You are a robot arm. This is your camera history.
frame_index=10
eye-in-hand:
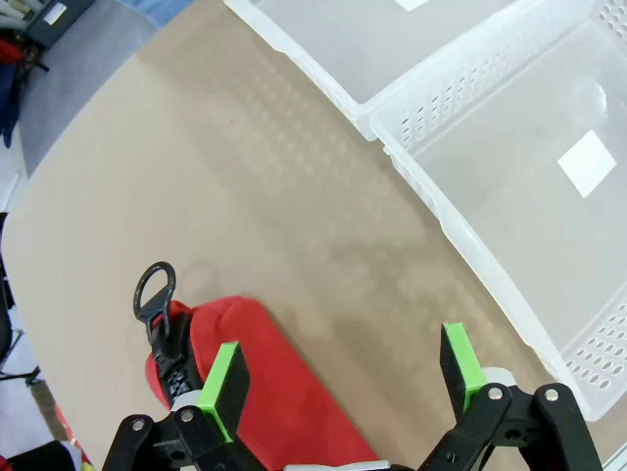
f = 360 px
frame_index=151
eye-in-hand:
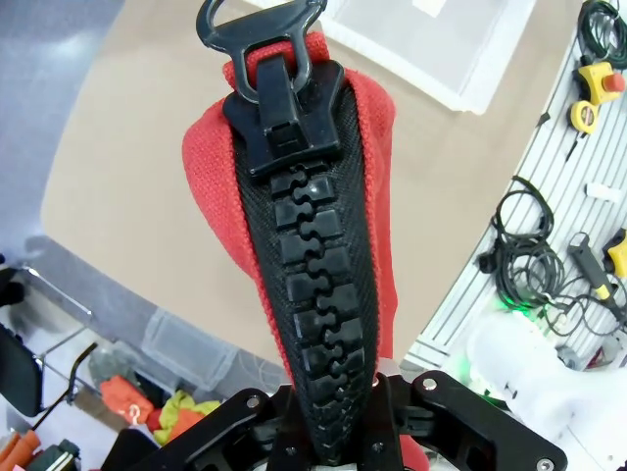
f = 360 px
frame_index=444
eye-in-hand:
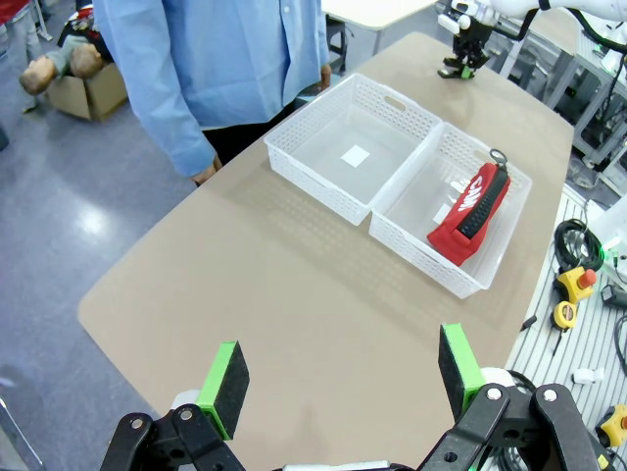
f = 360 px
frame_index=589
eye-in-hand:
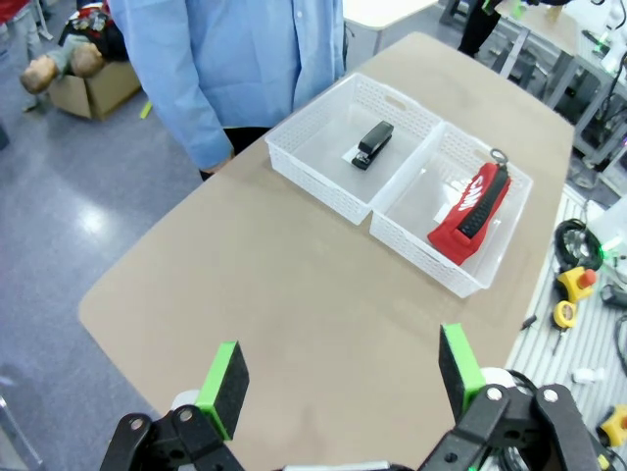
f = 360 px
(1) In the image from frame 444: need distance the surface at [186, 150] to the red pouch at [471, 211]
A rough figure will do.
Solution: 49cm
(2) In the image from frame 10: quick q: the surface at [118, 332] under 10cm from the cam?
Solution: no
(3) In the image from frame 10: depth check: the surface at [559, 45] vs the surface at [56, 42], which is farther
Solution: the surface at [56, 42]
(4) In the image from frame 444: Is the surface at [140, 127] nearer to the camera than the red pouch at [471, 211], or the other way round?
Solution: the red pouch at [471, 211]
